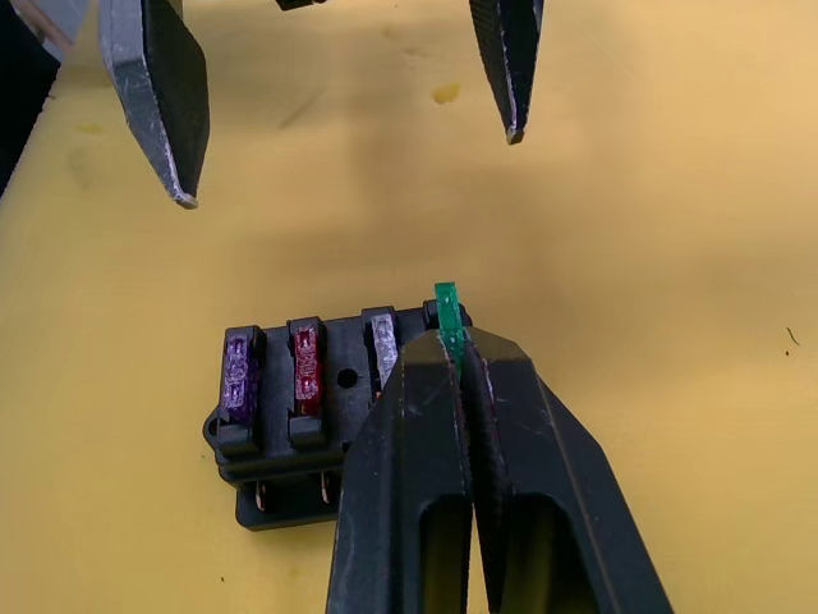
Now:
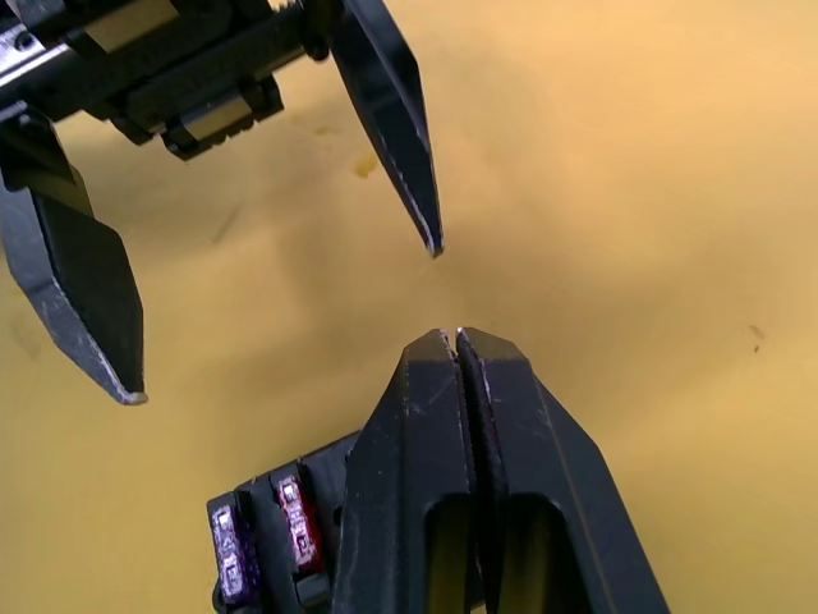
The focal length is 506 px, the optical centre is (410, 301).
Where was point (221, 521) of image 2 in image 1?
[235, 347]
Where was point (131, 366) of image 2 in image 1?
[190, 169]
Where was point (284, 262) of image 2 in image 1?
[345, 159]
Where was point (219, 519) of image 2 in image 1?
[233, 345]
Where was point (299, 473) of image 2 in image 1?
[318, 327]
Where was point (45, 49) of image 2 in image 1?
out of view
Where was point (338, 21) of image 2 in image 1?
out of view
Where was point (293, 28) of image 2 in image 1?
out of view
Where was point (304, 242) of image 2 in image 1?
[370, 145]
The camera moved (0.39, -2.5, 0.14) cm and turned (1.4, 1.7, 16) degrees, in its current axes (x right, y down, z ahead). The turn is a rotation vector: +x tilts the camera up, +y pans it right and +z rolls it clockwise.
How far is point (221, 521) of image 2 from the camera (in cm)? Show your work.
Match in image 1: (235, 347)
Lens distortion: small
Corrected for the turn = (235, 347) rotated by (-1.4, -1.7, -16) degrees = (239, 409)
Disparity in y = 409 - 521 = -112 px
Pixels from centre = 409 - 301 = 108 px
Depth = (focal length · move down - pixels from centre · move ahead) / disparity = (506 · (-2.5) - 108 · 0.14) / (-112) = (-1265 - 15.12) / (-112) = -1280.12 / (-112) = 11.4 cm
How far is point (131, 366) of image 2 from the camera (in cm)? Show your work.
Match in image 1: (190, 169)
Lens distortion: small
Corrected for the turn = (190, 169) rotated by (-1.4, -1.7, -16) degrees = (147, 248)
Disparity in y = 248 - 366 = -118 px
Pixels from centre = 248 - 301 = -53 px
Depth = (focal length · move down - pixels from centre · move ahead) / disparity = (506 · (-2.5) - (-53) · 0.14) / (-118) = (-1265 - (-7.42)) / (-118) = -1257.58 / (-118) = 10.7 cm
